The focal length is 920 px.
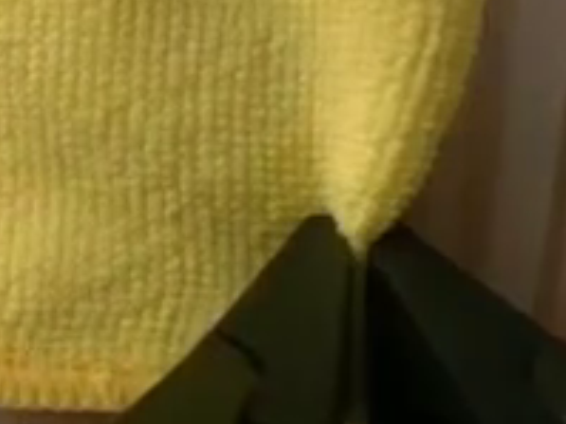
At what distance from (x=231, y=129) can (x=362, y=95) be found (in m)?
0.015

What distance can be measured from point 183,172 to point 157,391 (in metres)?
0.039

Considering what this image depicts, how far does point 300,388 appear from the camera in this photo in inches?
2.62

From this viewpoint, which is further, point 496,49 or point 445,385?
point 496,49

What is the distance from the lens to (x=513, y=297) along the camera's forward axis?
0.105m

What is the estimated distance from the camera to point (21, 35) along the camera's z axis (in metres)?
0.100

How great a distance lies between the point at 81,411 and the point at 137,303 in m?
0.014

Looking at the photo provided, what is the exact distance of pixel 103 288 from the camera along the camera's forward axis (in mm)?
104

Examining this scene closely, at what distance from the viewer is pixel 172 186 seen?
0.101 m

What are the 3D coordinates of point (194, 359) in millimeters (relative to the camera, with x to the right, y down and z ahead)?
(-7, 11, 71)

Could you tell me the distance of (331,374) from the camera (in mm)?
69

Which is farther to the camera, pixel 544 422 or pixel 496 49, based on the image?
pixel 496 49

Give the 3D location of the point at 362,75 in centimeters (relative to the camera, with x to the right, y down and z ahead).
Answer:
(0.8, -1.5, 9.7)

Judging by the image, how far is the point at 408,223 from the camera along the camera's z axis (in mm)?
104

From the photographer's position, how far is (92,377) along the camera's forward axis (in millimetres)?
105

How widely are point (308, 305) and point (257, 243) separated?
2.2cm

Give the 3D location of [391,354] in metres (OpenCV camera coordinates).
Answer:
(0.010, 0.013, 0.086)

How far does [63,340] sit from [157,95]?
2.9 cm

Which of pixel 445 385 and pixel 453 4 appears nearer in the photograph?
pixel 445 385

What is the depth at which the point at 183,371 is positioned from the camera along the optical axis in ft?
0.226
